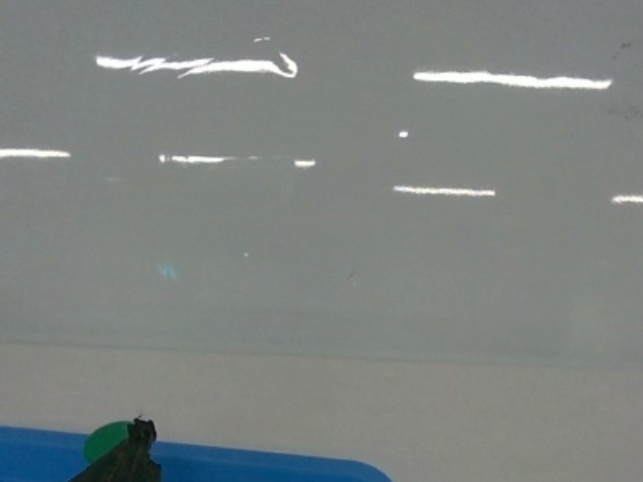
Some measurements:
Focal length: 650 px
<question>How much distance lies between the point at (511,229) and the point at (36,15), point to point?
Options: 213 millimeters | 460 millimeters | 993 millimeters</question>
<answer>460 millimeters</answer>
<question>How far is it from the point at (99,271) over to the point at (310,436)?
Options: 69 millimeters | 171 millimeters | 109 millimeters | 268 millimeters</question>
<answer>268 millimeters</answer>
<question>camera distance: the point at (99,271) less than the point at (310,436)?
Options: No | Yes</question>
<answer>No</answer>
<question>what is distance of the point at (36,15) to the camera
Options: 1195 millimeters | 603 millimeters</question>
<answer>603 millimeters</answer>
<question>Is the point at (595,473) nearer the camera than the point at (110,353), or is it the reverse?
Options: the point at (110,353) | the point at (595,473)</question>
<answer>the point at (595,473)</answer>
<question>The point at (348,20) from the point at (595,473), distance?
Options: 424 millimeters | 769 millimeters</question>
<answer>424 millimeters</answer>
<question>Tell me how far into the scene the point at (511,229) sits, measured from the camera.
Options: 372 millimeters | 589 millimeters</question>
<answer>589 millimeters</answer>
